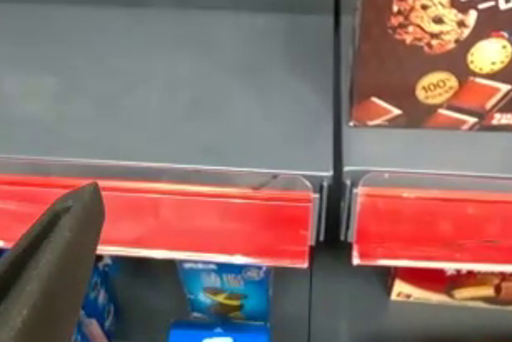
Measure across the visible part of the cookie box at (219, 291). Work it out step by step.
Actual size ≈ 9.8 cm
Edge pixels: (186, 290), (269, 293)
Apparent size = sqrt((269 - 186)^2 + (293 - 290)^2) = 83 px
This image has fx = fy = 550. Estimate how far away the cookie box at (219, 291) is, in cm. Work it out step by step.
Depth = focal length * actual size / apparent size = 550 * 9.8 / 83 = 64.9 cm
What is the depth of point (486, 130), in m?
0.302
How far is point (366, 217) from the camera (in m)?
0.287
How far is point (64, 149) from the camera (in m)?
0.281
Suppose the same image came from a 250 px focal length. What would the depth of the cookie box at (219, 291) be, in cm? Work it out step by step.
Depth = focal length * actual size / apparent size = 250 * 9.8 / 83 = 29.5 cm
